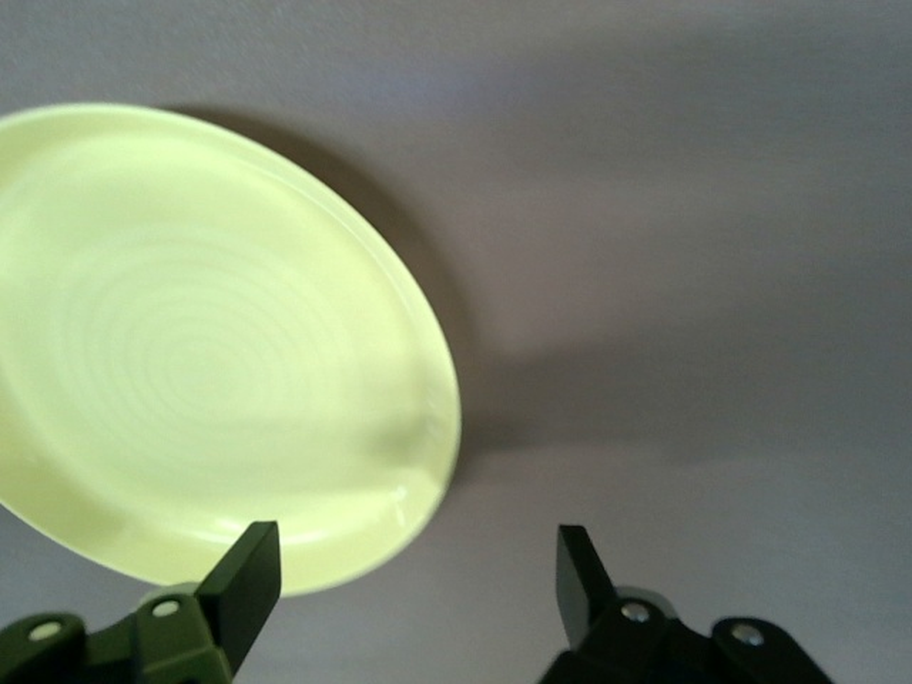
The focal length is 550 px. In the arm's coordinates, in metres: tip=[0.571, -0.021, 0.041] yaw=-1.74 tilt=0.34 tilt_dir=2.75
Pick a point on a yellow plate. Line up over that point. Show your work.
Yellow plate: at (225, 359)
Spot straight below the gripper: (434, 476)
Gap right in the picture ≈ -0.071 m
Gap up in the picture ≈ 0.041 m
Picture right, in the arm's axes = (cos(yaw), sin(yaw)) = (cos(-1.74), sin(-1.74)) = (-0.168, -0.986)
Picture up, in the arm's axes = (-sin(yaw), cos(yaw)) = (0.986, -0.168)
Move = gap right × picture right + gap up × picture up = -0.071 × (-0.168, -0.986) + 0.041 × (0.986, -0.168) = (0.052, 0.063) m
New position = tip + move = (0.571, -0.021) + (0.052, 0.063) = (0.623, 0.042) m
Distance to move = √(0.052² + 0.063²) = 0.082 m
Lined up before the move (within 0.02 m)? 0.082 ≥ 0.02, so no
